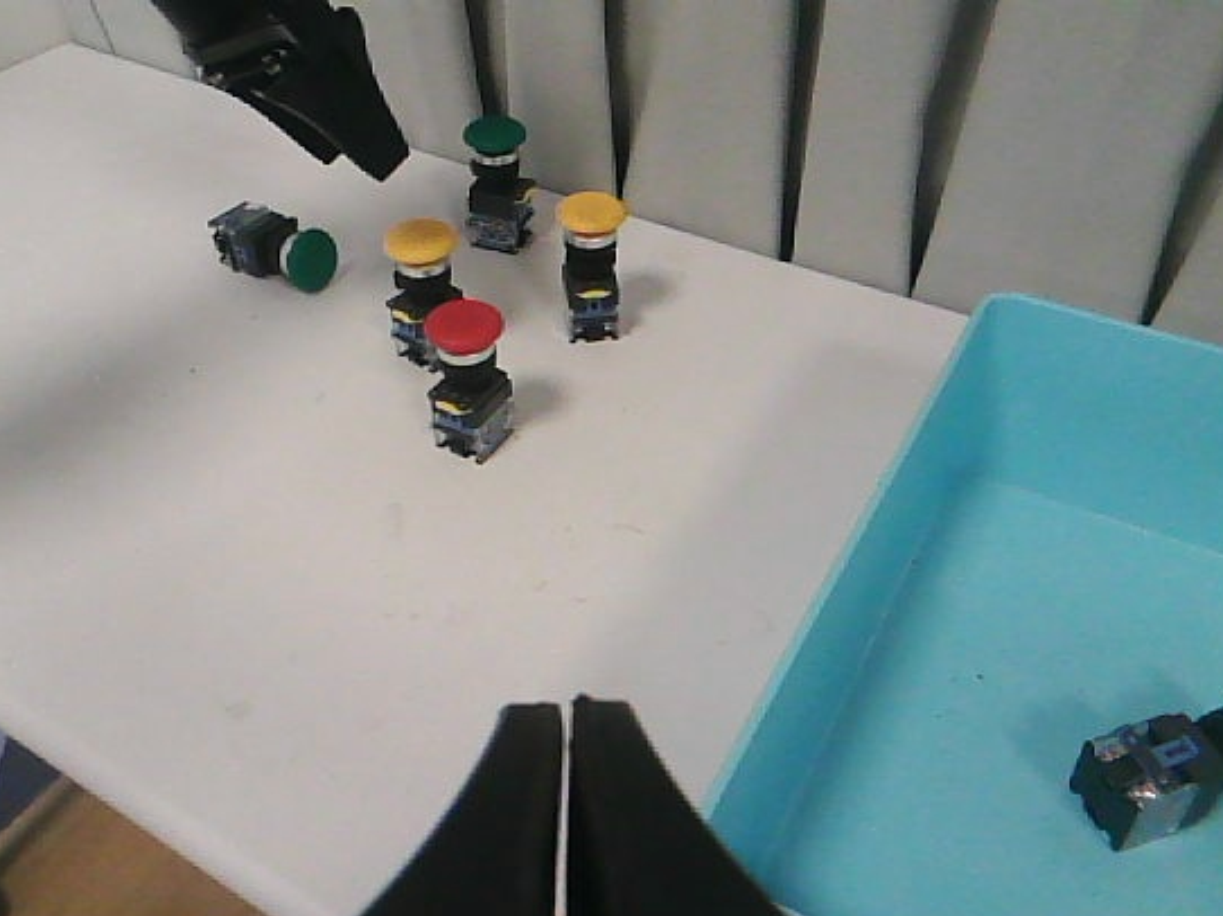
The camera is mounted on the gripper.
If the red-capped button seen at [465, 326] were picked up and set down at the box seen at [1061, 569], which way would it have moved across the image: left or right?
Right

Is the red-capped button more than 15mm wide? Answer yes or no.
Yes

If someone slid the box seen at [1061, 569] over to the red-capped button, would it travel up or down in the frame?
Up

